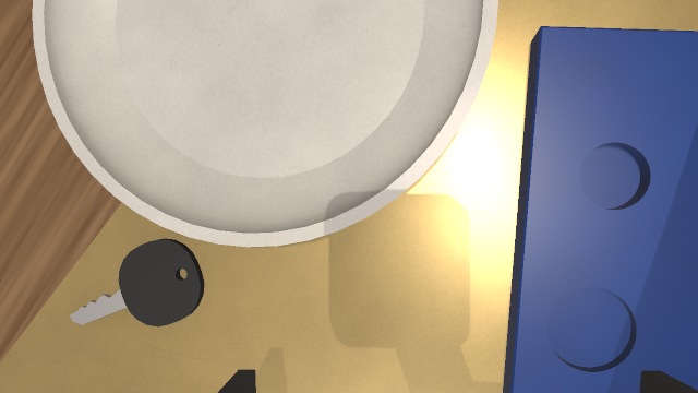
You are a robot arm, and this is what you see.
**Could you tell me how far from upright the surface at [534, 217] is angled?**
90°

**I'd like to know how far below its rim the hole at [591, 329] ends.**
0.4 centimeters

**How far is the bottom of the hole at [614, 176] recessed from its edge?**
0.8 centimeters

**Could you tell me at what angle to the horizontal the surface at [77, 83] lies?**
39°

